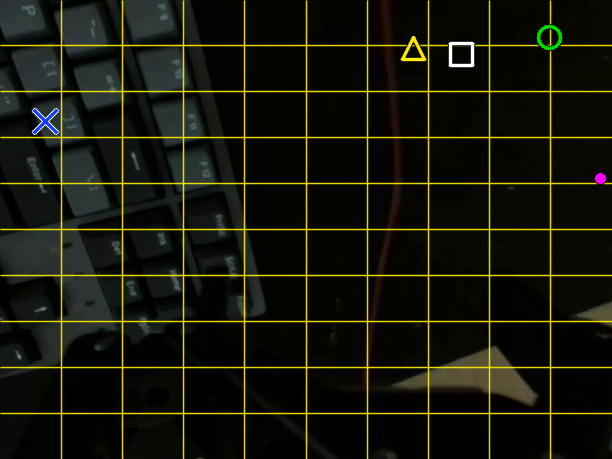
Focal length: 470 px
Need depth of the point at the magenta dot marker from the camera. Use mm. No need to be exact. 276 millimeters
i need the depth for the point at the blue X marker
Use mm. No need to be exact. 158 millimeters
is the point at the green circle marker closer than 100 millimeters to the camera no
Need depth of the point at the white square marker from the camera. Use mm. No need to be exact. 227 millimeters
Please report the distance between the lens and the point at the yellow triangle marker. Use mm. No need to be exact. 219 millimeters
